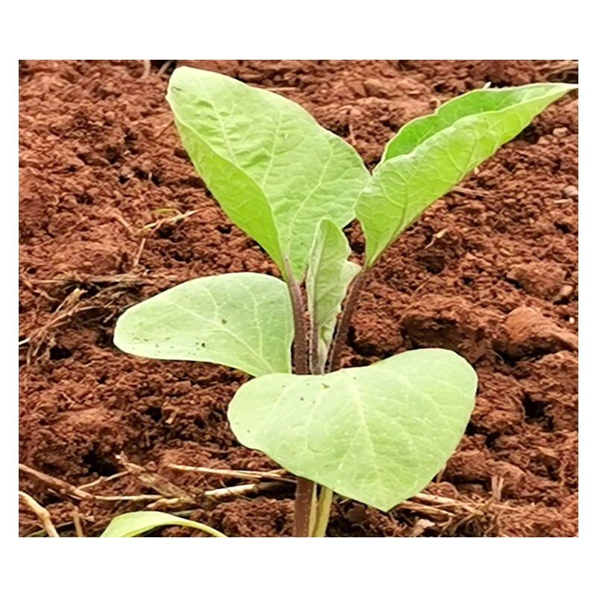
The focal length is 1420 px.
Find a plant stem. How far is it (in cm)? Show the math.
Pixel: (301, 369)
Endpoints: (296, 281), (305, 534)
Size in pixels = √((305 - 296)² + (534 - 281)²) = 253 px
True size ≈ 8.6 cm
Depth = focal length × true size / size in pixels = 1420 × 8.6 / 253 = 48.3 cm
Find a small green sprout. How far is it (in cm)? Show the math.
Pixel: (313, 258)
Endpoints: (298, 105), (324, 534)
Size in pixels = √((324 - 298)² + (534 - 105)²) = 430 px
True size ≈ 14.2 cm
Depth = focal length × true size / size in pixels = 1420 × 14.2 / 430 = 46.9 cm
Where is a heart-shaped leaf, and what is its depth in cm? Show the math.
Pixel: (363, 422)
Endpoints: (235, 433), (470, 413)
Size in pixels = √((470 - 235)² + (433 - 413)²) = 236 px
True size ≈ 7.2 cm
Depth = focal length × true size / size in pixels = 1420 × 7.2 / 236 = 43.3 cm
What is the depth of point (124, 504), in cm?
51.3
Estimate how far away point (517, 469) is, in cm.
52.0
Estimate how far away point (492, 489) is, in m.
0.515
